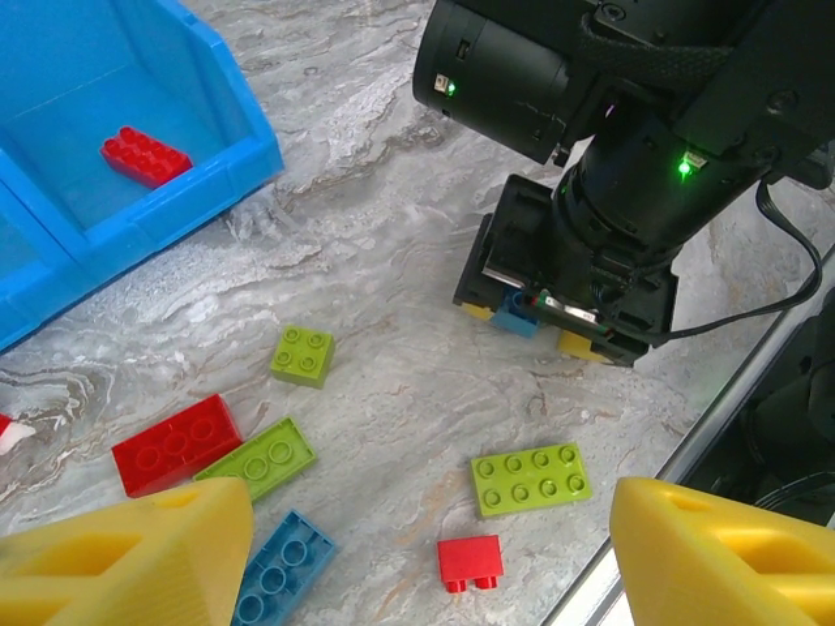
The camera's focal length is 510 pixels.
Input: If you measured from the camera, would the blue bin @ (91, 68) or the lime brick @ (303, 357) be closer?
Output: lime brick
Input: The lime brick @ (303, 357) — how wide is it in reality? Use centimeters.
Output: 3.3
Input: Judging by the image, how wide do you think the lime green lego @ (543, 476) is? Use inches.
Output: 1.2
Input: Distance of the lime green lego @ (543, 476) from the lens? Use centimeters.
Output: 29.0
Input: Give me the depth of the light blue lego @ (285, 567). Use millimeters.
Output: 263
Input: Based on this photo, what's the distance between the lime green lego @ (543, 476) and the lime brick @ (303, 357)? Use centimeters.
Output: 15.9
